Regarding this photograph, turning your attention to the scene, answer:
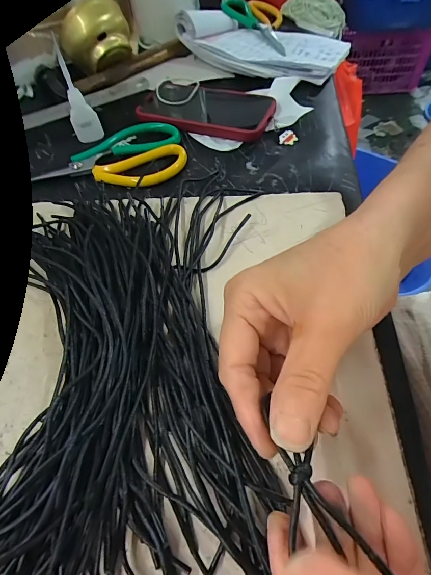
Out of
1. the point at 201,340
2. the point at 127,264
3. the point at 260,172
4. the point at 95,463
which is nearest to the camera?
the point at 95,463

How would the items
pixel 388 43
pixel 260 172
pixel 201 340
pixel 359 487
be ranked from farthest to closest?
pixel 388 43 > pixel 260 172 > pixel 201 340 > pixel 359 487

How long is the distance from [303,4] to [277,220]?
1.614 ft

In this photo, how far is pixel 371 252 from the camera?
16.1cm

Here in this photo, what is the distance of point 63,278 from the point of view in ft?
0.841

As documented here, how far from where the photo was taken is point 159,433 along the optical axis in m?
0.208

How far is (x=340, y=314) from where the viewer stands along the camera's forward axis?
0.148 metres

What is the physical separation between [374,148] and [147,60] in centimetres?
147.0

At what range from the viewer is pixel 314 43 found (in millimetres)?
530

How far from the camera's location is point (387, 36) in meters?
1.749

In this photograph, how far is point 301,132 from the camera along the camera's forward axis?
0.410 metres

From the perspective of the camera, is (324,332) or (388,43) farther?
(388,43)

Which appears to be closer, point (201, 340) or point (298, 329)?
point (298, 329)

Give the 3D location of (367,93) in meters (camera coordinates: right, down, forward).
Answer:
(0.843, -1.080, 1.948)

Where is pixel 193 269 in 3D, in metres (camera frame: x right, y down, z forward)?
(-0.017, -0.014, 0.276)

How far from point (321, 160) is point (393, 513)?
33.0cm

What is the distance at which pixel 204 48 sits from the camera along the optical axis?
0.497m

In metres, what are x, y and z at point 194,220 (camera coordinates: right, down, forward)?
(-0.018, -0.057, 0.301)

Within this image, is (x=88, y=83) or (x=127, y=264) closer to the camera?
(x=127, y=264)

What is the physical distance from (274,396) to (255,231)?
17.6cm

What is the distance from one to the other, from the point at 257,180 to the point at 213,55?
0.830ft

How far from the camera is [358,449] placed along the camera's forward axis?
0.654 feet

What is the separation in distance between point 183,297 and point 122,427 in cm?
9.4
